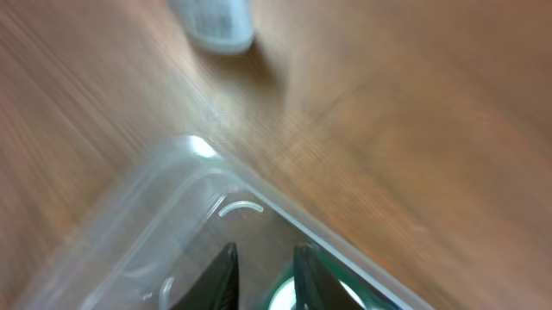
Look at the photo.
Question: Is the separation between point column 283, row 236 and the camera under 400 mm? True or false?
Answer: true

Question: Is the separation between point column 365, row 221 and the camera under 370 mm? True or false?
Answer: true

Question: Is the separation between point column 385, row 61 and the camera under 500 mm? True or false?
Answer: true

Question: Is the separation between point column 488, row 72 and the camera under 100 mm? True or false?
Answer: false

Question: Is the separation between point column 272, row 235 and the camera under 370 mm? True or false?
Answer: true

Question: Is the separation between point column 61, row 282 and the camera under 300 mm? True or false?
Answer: true

